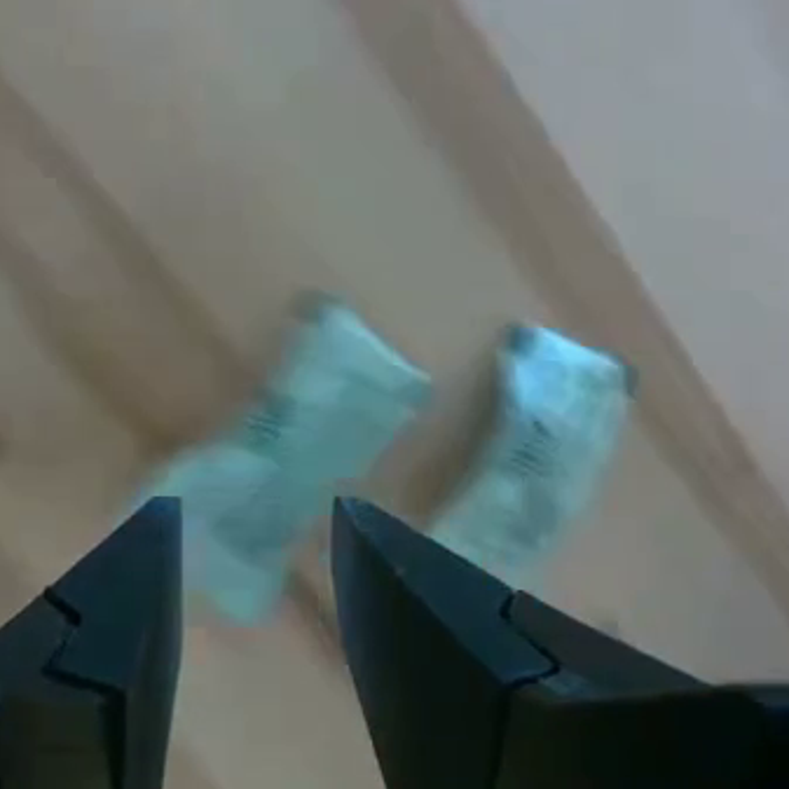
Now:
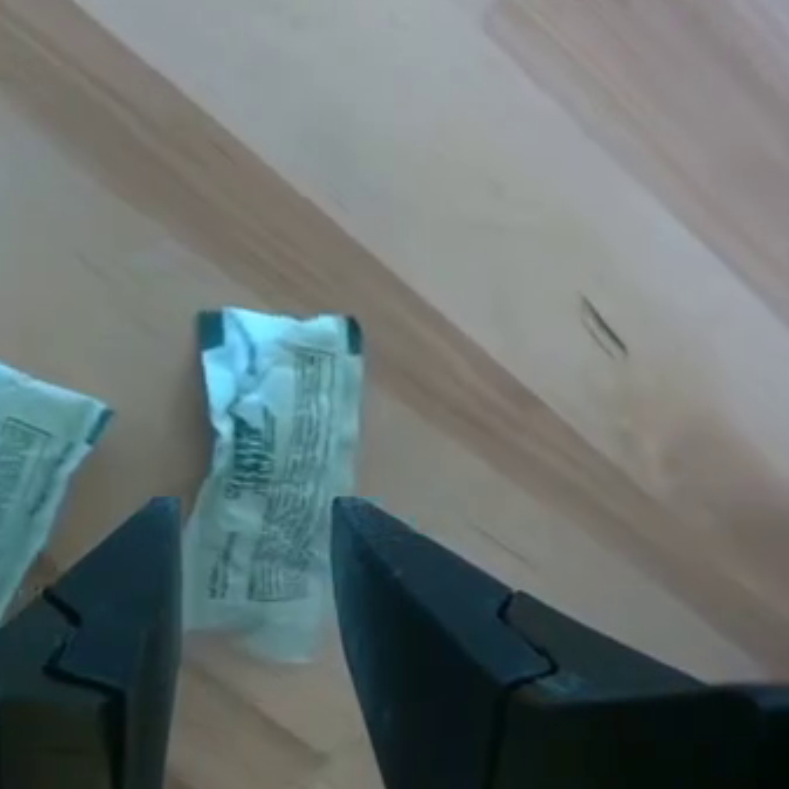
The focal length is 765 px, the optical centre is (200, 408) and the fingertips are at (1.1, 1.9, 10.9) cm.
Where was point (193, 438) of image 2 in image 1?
[483, 422]
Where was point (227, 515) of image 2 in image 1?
[495, 488]
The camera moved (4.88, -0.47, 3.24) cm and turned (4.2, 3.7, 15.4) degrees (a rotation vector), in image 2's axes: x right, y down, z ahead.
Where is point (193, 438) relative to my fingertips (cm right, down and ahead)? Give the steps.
In image 1: (483, 422)
Lens distortion: small
With the camera's turn undone = (483, 422) rotated by (-4.2, -3.7, -15.4) degrees = (430, 409)
Parallax in x = 430 - 193 = 237 px
Pixels from centre = 430 - 200 = 230 px
Depth = (focal length × move right - pixels from centre × move ahead) / parallax = (765 × 4.88 - 230 × 3.24) / 237 = (3733.2 - 745.2) / 237 = 2988 / 237 = 12.6 cm
Right of the camera = (x - centre x) × depth / focal length = (193 - 200) × 12.6 / 765 = -0.1 cm
Down from the camera = (y - centre y) × depth / focal length = (438 - 408) × 12.6 / 765 = 0.5 cm
Offset = (right, down, depth) - fingertips = (-0.1, 0.5, 12.6) - (1.1, 1.9, 10.9) = (-1.2, -1.4, 1.7) cm
Between the fingers? no
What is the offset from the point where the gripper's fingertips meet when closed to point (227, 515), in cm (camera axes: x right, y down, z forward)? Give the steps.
In image 1: (495, 488)
Lens distortion: small
With the camera's turn undone = (495, 488) rotated by (-4.2, -3.7, -15.4) degrees = (460, 468)
Parallax in x = 460 - 227 = 233 px
Pixels from centre = 460 - 200 = 260 px
Depth = (focal length × move right - pixels from centre × move ahead) / parallax = (765 × 4.88 - 260 × 3.24) / 233 = (3733.2 - 842.4) / 233 = 2890.8 / 233 = 12.4 cm
Right of the camera = (x - centre x) × depth / focal length = (227 - 200) × 12.4 / 765 = 0.4 cm
Down from the camera = (y - centre y) × depth / focal length = (515 - 408) × 12.4 / 765 = 1.7 cm
Offset = (right, down, depth) - fingertips = (0.4, 1.7, 12.4) - (1.1, 1.9, 10.9) = (-0.7, -0.2, 1.5) cm
Between the fingers? maybe
